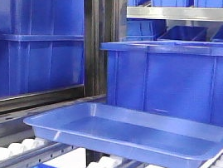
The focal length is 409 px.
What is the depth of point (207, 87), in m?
0.772
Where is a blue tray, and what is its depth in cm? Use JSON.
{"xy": [134, 135], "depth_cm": 75.9}
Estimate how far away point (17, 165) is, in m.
0.687
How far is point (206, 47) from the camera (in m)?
0.759
